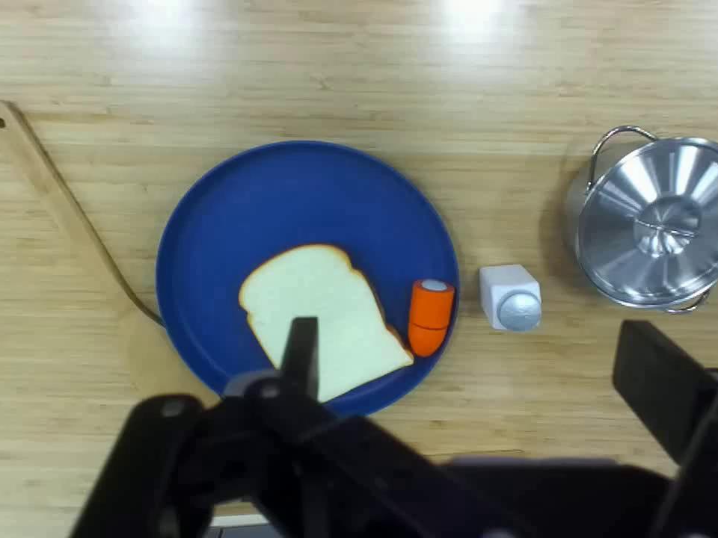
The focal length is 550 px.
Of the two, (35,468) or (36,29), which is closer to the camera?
(36,29)

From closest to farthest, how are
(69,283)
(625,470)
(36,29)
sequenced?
(625,470) < (36,29) < (69,283)

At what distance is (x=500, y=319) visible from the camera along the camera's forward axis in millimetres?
406

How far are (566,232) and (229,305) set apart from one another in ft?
0.94

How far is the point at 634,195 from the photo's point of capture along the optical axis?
1.229 ft

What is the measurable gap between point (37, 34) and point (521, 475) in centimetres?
45.3

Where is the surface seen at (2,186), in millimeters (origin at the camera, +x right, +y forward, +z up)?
(-282, 441, 65)

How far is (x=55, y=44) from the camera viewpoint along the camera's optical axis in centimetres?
40.4

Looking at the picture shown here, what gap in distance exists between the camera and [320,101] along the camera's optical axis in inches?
16.29

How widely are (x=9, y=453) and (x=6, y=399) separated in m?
0.06

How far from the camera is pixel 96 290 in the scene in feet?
1.55

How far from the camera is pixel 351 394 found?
496mm

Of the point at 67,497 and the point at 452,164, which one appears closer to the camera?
the point at 452,164

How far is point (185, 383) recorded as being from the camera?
1.624 feet

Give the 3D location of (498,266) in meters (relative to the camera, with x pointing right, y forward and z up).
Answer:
(0.117, 0.455, 0.002)

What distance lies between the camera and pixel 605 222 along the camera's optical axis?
386 millimetres

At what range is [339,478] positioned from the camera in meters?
0.09

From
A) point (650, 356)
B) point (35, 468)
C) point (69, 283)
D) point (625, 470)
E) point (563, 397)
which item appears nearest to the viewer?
point (625, 470)

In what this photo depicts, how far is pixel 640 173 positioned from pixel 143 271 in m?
0.39

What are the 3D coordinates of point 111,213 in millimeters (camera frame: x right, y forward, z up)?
(-199, 447, 45)

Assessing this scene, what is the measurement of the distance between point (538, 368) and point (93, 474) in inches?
17.24

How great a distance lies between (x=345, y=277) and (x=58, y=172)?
9.43 inches

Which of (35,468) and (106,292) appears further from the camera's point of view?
(35,468)
